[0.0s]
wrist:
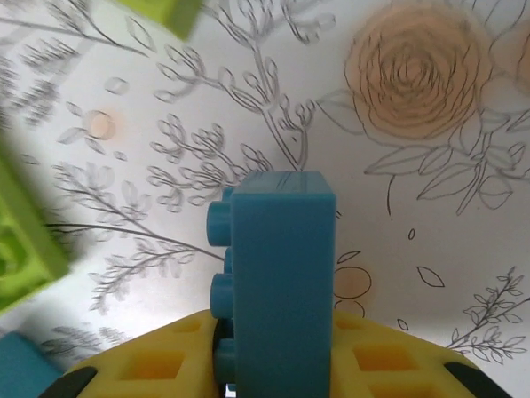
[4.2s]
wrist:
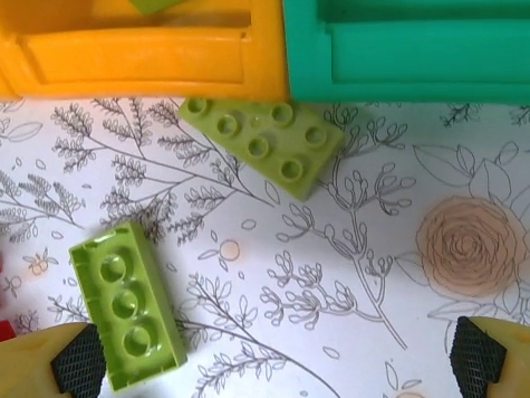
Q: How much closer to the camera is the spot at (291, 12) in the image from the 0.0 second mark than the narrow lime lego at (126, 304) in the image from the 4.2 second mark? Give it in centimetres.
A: 9.3 cm
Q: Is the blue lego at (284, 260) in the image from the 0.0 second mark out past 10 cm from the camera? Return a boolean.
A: false
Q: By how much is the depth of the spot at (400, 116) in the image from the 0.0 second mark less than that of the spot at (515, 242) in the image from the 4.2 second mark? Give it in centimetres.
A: 6.6 cm
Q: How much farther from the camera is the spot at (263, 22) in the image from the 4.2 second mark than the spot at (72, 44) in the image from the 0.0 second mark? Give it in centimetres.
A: 3.6 cm
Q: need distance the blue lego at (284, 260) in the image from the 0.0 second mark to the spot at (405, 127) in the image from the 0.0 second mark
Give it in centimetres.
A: 6.0 cm
